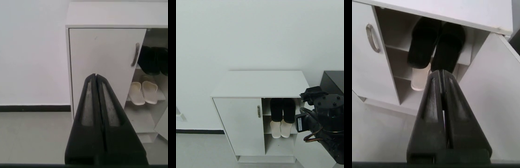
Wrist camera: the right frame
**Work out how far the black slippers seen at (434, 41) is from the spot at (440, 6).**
0.177 meters

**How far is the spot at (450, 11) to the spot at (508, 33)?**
0.139 meters

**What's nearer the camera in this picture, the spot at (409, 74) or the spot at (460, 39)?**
The spot at (460, 39)

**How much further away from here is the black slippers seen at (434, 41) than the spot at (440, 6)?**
0.173 meters

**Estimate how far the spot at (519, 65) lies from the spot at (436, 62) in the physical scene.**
0.261 meters

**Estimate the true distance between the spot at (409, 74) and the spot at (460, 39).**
0.292 meters

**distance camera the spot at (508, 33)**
0.345 meters

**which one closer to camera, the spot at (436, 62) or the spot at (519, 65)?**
The spot at (519, 65)

